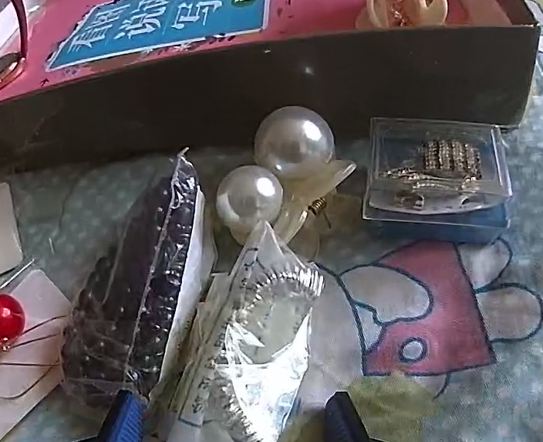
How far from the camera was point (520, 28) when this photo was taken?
4.66 inches

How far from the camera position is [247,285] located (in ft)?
0.396

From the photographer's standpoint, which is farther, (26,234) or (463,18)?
(463,18)

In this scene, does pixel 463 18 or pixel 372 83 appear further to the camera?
pixel 463 18

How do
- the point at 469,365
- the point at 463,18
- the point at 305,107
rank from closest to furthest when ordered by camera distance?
the point at 469,365, the point at 305,107, the point at 463,18

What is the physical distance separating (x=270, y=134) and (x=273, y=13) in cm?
10.6

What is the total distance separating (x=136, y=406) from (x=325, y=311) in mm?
57

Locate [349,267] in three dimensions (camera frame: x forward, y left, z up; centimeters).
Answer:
(13.8, -2.3, -1.3)

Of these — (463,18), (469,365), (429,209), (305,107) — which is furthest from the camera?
(463,18)

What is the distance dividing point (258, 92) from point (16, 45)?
0.745 ft

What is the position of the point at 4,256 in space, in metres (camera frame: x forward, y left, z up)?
(0.161, 0.102, -0.011)

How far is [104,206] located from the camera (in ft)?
0.551

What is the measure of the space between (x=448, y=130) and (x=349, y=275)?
56mm

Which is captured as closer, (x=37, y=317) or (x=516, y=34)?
(x=516, y=34)

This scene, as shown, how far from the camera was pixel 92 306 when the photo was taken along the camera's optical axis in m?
0.125

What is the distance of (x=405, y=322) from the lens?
0.123 metres

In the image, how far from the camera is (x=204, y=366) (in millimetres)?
111

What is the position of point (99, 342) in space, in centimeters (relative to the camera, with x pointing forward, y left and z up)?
(12.0, 4.7, -3.3)

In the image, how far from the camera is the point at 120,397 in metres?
0.104

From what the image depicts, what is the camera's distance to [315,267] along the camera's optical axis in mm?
131

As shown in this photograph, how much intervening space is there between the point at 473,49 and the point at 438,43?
0.037 feet

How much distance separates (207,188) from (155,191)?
0.098ft

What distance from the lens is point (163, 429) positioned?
0.112 metres
